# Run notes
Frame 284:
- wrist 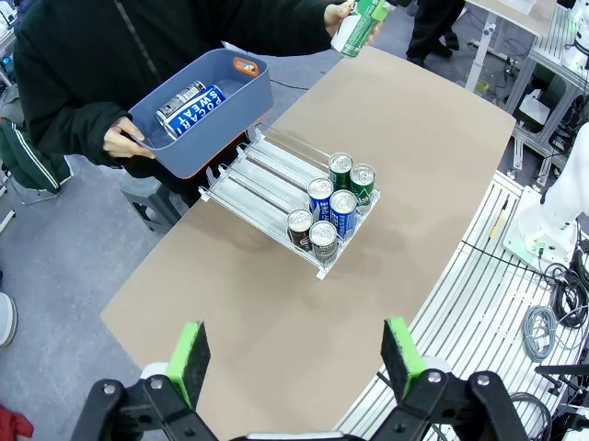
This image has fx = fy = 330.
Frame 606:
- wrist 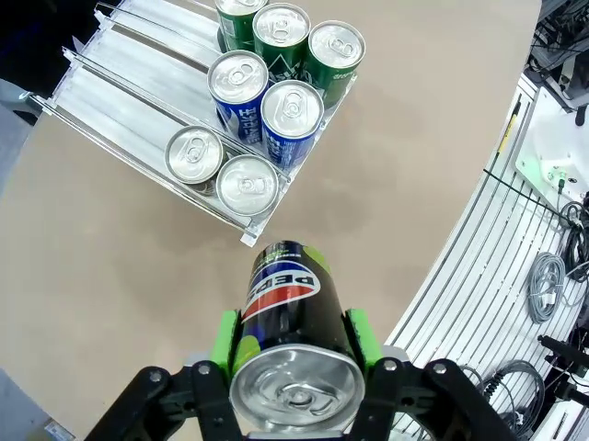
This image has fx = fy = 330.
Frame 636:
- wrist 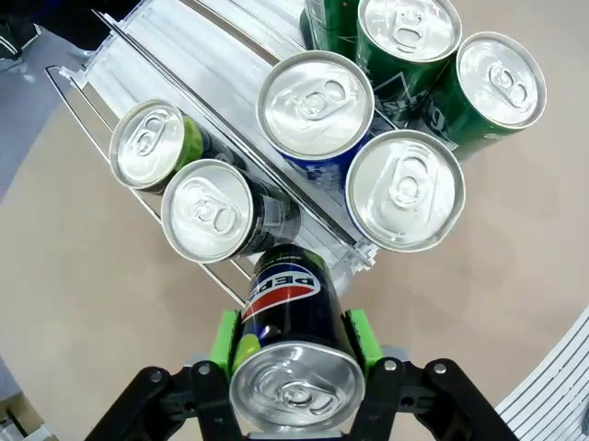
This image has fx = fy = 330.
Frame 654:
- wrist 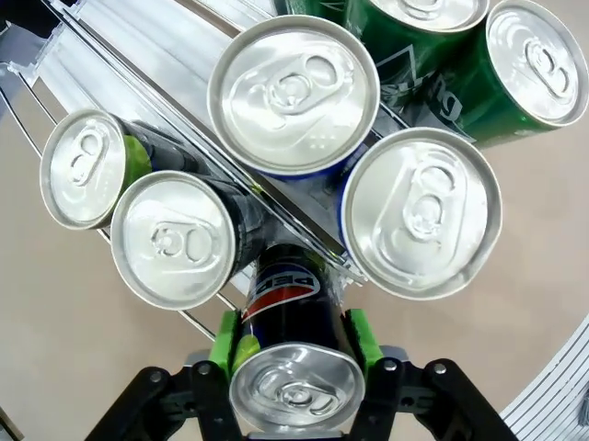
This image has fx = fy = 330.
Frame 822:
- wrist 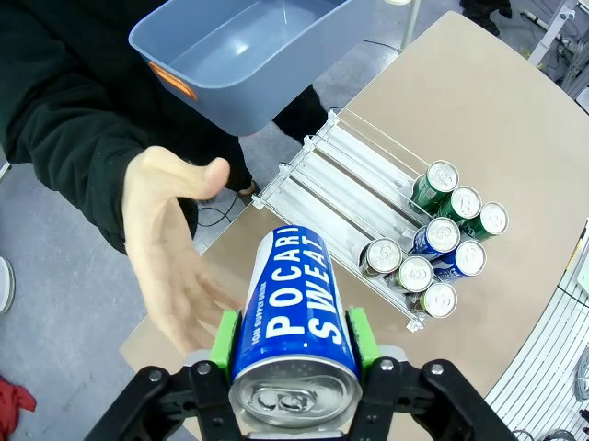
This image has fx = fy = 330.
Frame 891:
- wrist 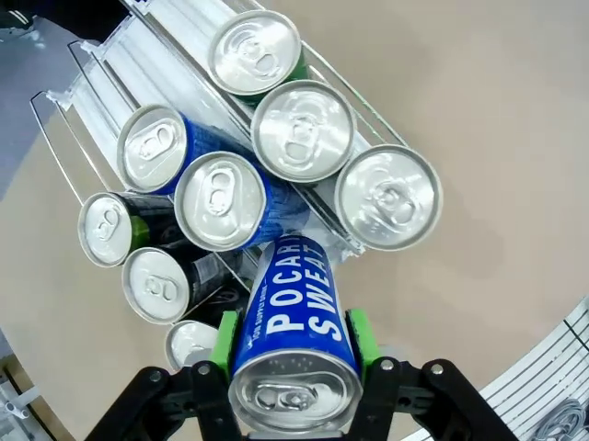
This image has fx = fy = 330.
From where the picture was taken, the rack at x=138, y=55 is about 31.1 cm away.
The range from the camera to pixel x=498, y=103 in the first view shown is 198.8 cm.
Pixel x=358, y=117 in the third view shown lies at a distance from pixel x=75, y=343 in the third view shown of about 39.3 cm.
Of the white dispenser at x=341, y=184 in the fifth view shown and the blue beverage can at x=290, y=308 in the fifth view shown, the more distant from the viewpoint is the white dispenser.
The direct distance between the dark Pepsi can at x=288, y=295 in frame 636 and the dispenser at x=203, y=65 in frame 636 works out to 25.3 cm.
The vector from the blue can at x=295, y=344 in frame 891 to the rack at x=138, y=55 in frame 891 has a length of 35.7 cm.
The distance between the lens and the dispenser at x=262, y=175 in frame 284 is 83.7 cm.
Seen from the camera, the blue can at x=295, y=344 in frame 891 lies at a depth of 10.3 cm.
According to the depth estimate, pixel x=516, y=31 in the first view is 235.6 cm from the camera.
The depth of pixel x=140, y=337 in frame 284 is 69.6 cm.
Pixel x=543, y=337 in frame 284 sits 68.4 cm from the camera.
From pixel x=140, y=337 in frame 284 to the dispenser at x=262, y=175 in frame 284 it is 50.4 cm.
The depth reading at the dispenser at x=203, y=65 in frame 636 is 28.6 cm.
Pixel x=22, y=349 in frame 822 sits 147.1 cm from the camera.
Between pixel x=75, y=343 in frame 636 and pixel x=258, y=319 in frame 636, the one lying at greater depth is pixel x=75, y=343 in frame 636.
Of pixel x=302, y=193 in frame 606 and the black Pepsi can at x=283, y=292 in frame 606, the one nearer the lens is the black Pepsi can at x=283, y=292 in frame 606.
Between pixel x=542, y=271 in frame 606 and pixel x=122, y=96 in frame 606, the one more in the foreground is pixel x=122, y=96 in frame 606.
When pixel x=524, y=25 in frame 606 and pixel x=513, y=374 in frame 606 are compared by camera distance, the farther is pixel x=513, y=374 in frame 606.
